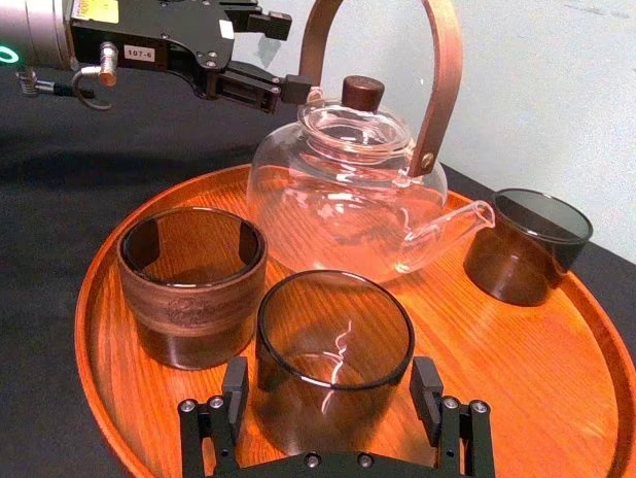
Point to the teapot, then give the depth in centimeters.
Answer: column 345, row 195, 24.2 cm
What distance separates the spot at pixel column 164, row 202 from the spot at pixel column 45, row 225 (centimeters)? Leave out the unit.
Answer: 8.5
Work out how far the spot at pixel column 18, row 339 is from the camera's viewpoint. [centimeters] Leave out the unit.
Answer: 21.2
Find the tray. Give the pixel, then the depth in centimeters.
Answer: column 561, row 354, 25.0 cm
